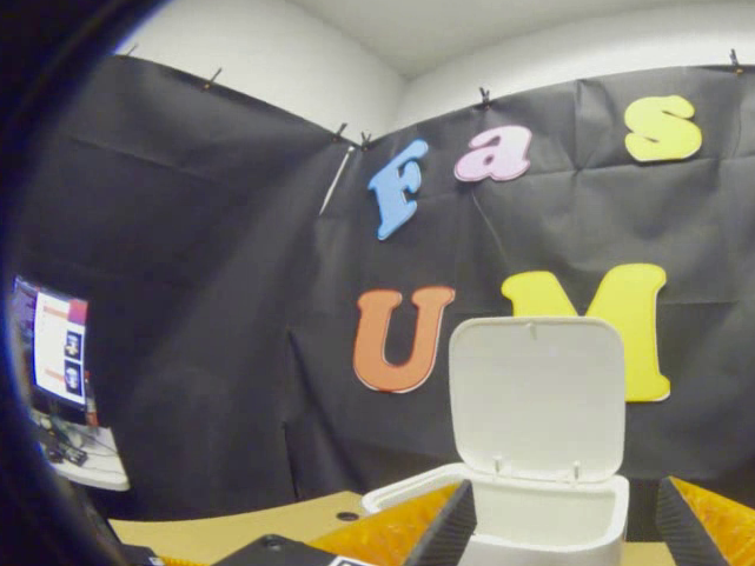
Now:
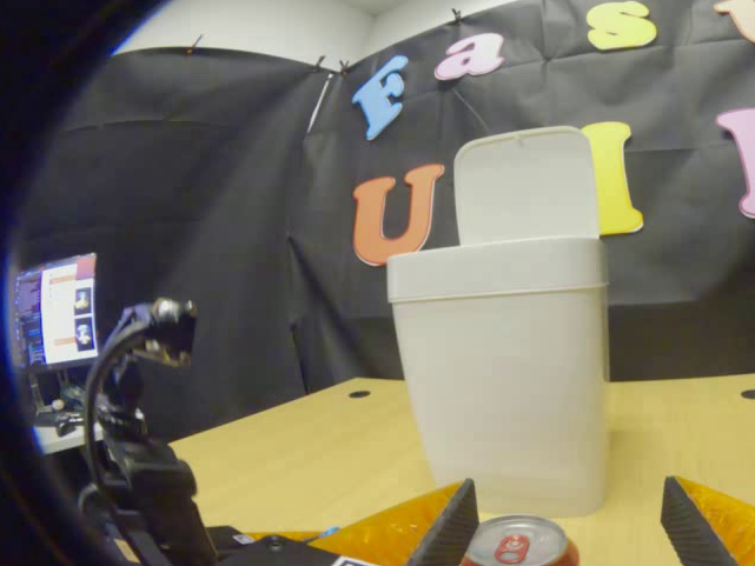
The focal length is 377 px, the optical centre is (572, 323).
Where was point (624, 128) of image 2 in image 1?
[659, 273]
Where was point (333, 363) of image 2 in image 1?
[327, 478]
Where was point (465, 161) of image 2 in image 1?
[465, 348]
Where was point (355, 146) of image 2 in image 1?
[365, 243]
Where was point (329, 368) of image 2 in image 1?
[321, 482]
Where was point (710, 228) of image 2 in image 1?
[744, 401]
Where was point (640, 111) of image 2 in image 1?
[678, 248]
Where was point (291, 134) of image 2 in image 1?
[302, 211]
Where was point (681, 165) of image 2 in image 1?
[719, 323]
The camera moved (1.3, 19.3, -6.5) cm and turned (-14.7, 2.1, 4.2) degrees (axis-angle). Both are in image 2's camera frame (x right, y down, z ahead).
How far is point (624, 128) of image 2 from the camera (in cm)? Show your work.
Same point in image 1: (659, 273)
Lens distortion: too large to triangulate
Estimated depth ≈ 75.9 cm
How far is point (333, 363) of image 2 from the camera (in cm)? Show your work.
Same point in image 1: (327, 478)
Lens distortion: too large to triangulate
Estimated depth ≈ 101.1 cm
